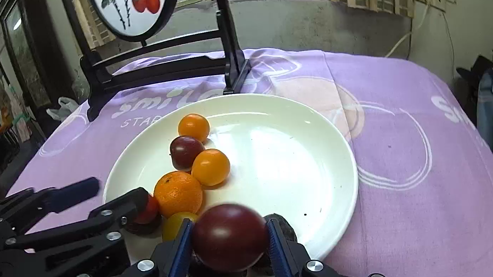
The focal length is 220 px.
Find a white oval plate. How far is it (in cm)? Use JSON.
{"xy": [292, 163], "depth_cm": 22.0}
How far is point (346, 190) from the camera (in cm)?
16.3
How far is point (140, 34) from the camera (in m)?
0.327
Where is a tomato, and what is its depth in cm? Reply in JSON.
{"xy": [212, 166], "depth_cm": 20.1}
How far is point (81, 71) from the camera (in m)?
1.155
